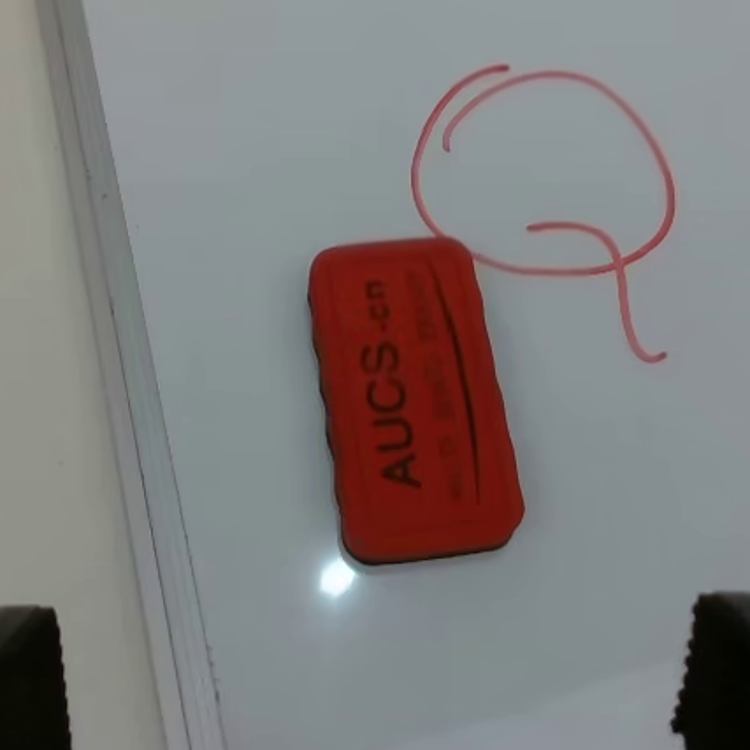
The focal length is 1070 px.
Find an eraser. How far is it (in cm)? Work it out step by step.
Pixel: (411, 404)
Endpoints: (391, 240), (437, 557)
Apparent span = √((437 - 391)² + (557 - 240)²) = 320 px
Physical span ≈ 11.2 cm
Depth = focal length · physical span / apparent span = 1070 · 11.2 / 320 = 37.5 cm
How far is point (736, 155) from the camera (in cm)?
41.9
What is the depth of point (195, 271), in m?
0.387
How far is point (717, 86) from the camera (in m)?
0.431
